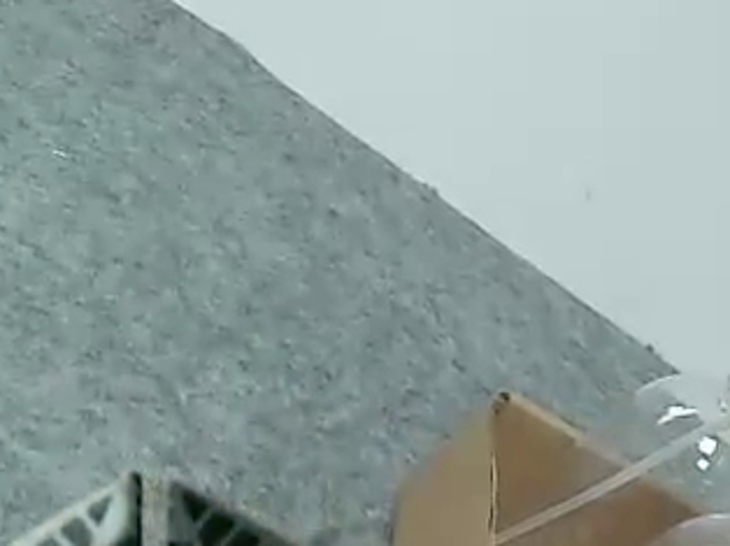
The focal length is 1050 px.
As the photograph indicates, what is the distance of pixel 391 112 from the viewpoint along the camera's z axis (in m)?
0.555

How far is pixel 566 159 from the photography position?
54.9 centimetres

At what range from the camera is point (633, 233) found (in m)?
0.559

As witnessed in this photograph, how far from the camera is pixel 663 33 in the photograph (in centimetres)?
50.8

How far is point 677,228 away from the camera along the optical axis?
553mm

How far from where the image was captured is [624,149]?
0.540 m

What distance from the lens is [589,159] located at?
546mm

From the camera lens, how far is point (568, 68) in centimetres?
52.5
